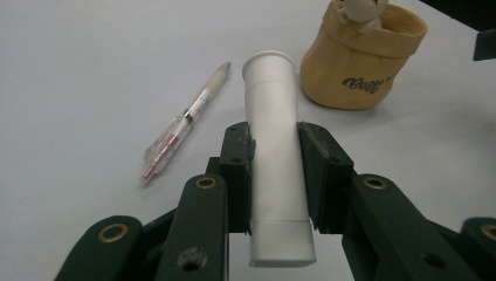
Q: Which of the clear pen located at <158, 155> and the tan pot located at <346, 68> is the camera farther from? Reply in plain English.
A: Of the clear pen located at <158, 155> and the tan pot located at <346, 68>, the one with the larger depth is the tan pot.
